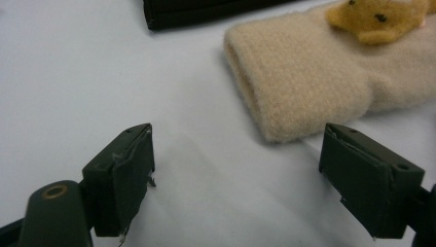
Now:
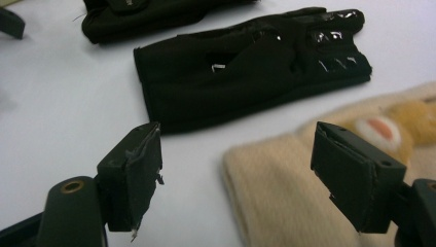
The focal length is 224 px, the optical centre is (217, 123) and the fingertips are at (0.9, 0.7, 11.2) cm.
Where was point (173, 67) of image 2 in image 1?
out of view
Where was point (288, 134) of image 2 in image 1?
[294, 13]
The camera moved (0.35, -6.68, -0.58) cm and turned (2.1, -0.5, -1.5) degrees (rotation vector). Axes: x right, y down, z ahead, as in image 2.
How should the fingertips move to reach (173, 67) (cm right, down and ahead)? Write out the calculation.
Same point in image 1: out of view, so can't triangulate
Depth by eye: about 16.8 cm
Right of the camera = (x - centre x) * depth / focal length = (173 - 217) * 16.8 / 224 = -3.3 cm
Down from the camera = (y - centre y) * depth / focal length = (67 - 123) * 16.8 / 224 = -4.2 cm
Offset = (right, down, depth) - fingertips = (-3.3, -4.2, 16.8) - (0.9, 0.7, 11.2) = (-4.2, -4.9, 5.6) cm
Would closing now pinch that exact spot? no
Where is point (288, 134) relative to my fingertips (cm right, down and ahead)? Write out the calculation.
Same point in image 1: (294, 13)
Lens distortion: small
With the camera's turn undone = (294, 13) rotated by (-2.1, 0.5, 1.5) degrees = (298, 25)
Disparity in y = 25 - 134 = -109 px
Pixels from centre = 25 - 123 = -98 px
Depth = (focal length * move down - pixels from centre * move ahead) / disparity = (224 * (-6.68) - (-98) * (-0.58)) / (-109) = (-1496.32 - 56.84) / (-109) = -1553.16 / (-109) = 14.2 cm
Right of the camera = (x - centre x) * depth / focal length = (288 - 217) * 14.2 / 224 = 4.5 cm
Down from the camera = (y - centre y) * depth / focal length = (134 - 123) * 14.2 / 224 = 0.7 cm
Offset = (right, down, depth) - fingertips = (4.5, 0.7, 14.2) - (0.9, 0.7, 11.2) = (3.6, 0.0, 3.0) cm
Would closing now pinch that exact spot? no
